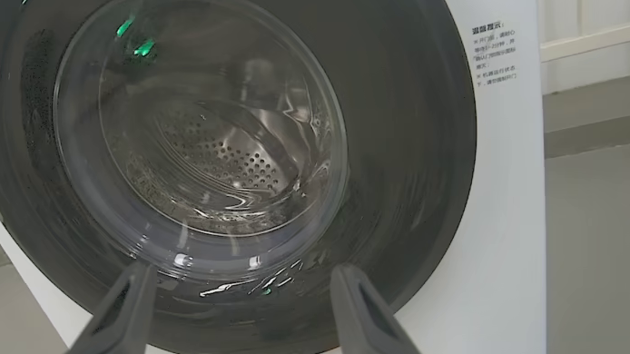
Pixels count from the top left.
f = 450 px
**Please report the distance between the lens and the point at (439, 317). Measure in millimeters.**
Approximately 465 mm.

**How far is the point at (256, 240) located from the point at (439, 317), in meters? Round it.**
Around 0.20 m, point to point.

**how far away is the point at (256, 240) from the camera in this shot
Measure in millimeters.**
The point at (256, 240) sits about 463 mm away.

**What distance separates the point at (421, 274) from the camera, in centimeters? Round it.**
It's 39 cm away.

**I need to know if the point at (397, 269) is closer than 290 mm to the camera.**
No

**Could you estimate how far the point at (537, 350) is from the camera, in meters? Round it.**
Maybe 0.47 m.

